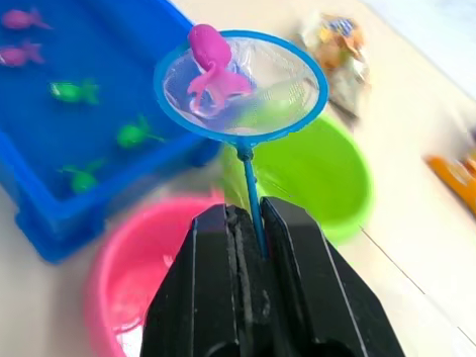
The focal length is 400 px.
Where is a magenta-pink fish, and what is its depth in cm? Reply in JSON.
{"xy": [14, 19], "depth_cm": 32.7}
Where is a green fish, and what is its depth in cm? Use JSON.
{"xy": [66, 92], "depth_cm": 31.0}
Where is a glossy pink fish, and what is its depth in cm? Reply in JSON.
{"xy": [12, 57], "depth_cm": 31.0}
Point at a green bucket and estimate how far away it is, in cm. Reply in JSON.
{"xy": [315, 168], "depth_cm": 34.5}
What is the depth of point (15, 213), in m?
0.27
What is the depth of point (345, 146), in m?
0.33
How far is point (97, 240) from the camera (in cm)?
27.4
